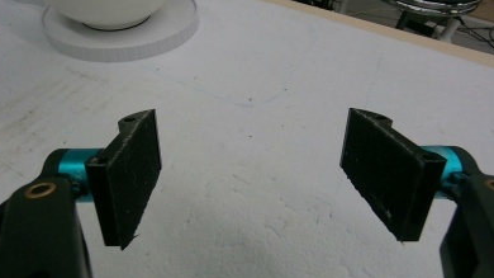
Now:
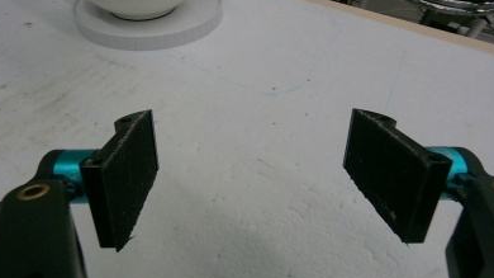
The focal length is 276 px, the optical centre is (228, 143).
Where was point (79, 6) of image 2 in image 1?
[48, 16]
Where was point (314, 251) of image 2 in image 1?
[291, 272]
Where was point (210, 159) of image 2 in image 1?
[185, 177]
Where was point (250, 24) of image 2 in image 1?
[227, 32]
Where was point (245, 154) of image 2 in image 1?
[220, 170]
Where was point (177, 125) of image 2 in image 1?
hidden
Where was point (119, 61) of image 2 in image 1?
[91, 74]
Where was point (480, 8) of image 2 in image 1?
[454, 9]
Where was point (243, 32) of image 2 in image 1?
[220, 40]
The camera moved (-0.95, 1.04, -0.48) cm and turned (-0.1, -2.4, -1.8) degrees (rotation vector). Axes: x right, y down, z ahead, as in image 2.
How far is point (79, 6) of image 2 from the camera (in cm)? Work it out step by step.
Same point in image 1: (48, 16)
Lens distortion: small
With the camera's turn undone = (48, 16) rotated by (0.1, 2.4, 1.8) degrees = (68, 13)
Parallax in x = 68 - 79 = -11 px
Pixels from centre = 68 - 228 = -160 px
Depth = (focal length · move right - pixels from centre · move ahead) / parallax = (276 · (-0.95) - (-160) · (-0.48)) / (-11) = (-262.2 - 76.8) / (-11) = -339 / (-11) = 30.8 cm
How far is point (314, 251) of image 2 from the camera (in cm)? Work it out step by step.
Same point in image 1: (291, 272)
Lens distortion: small
With the camera's turn undone = (291, 272) rotated by (0.1, 2.4, 1.8) degrees = (299, 275)
Parallax in y = 275 - 251 = 24 px
Pixels from centre = 275 - 143 = 132 px
Depth = (focal length · move down - pixels from centre · move ahead) / parallax = (276 · 1.04 - 132 · (-0.48)) / 24 = (287.04 - (-63.36)) / 24 = 350.4 / 24 = 14.6 cm
